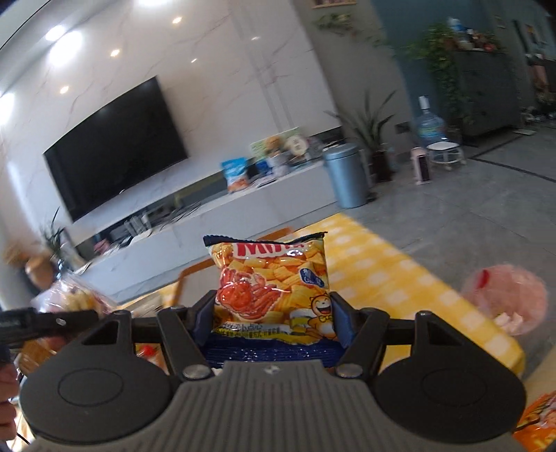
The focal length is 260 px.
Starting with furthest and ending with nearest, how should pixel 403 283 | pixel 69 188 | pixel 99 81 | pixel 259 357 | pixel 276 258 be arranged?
pixel 69 188 > pixel 99 81 > pixel 403 283 > pixel 276 258 > pixel 259 357

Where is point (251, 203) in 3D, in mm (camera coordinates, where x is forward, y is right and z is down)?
(1798, -154, -203)

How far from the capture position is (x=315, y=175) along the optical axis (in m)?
1.789

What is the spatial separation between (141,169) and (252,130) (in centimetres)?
89.2

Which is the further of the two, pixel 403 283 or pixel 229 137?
pixel 229 137

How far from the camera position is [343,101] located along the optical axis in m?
1.883

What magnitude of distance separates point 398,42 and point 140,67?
7.251ft

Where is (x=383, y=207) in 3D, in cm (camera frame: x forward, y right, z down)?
(154.9, 69.2, -16.6)

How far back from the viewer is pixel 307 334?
113 mm

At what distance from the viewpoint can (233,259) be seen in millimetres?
133

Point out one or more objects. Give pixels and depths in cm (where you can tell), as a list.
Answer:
- dark television (115,146): 164.3 cm
- yellow crab-print chip bag (273,285): 12.3 cm
- grey bin (346,176): 161.2 cm
- pink rounded packet (507,299)

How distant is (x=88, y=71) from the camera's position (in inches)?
56.61

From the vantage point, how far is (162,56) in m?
1.541

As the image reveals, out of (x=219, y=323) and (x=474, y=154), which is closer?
(x=219, y=323)

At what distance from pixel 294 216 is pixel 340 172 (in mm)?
464

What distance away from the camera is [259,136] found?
1895 millimetres

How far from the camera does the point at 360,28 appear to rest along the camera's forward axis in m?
1.644

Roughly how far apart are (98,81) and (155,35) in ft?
1.939
